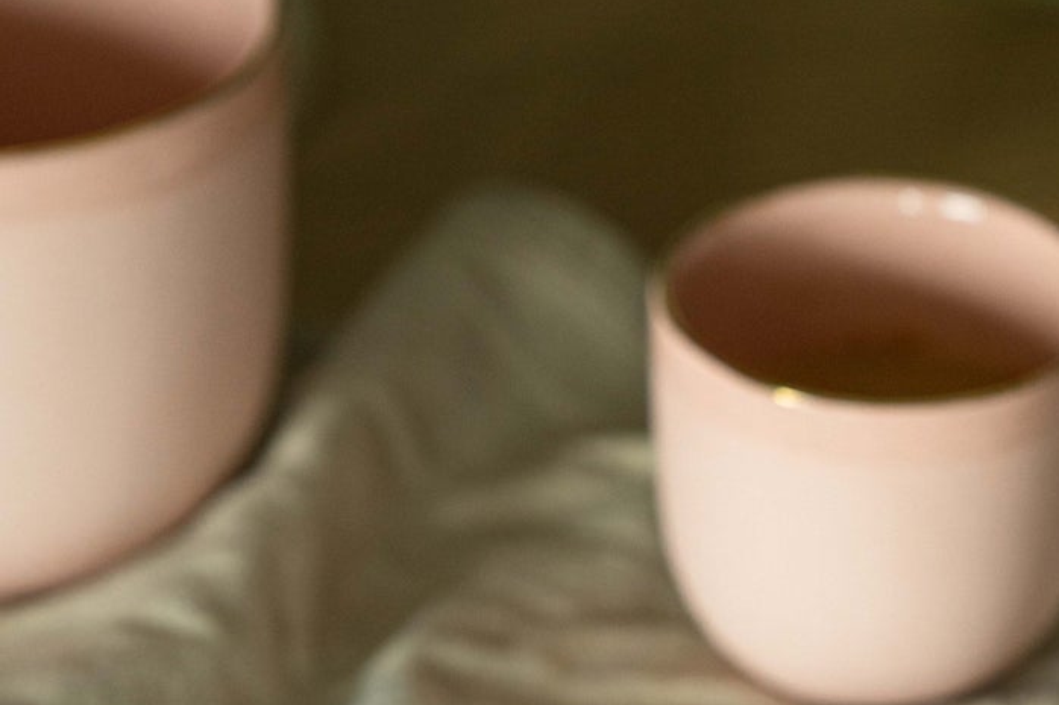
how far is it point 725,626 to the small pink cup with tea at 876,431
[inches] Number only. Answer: 2.1
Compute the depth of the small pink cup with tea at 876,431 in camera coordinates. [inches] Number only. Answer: 33.3
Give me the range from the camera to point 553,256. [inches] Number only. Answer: 38.2
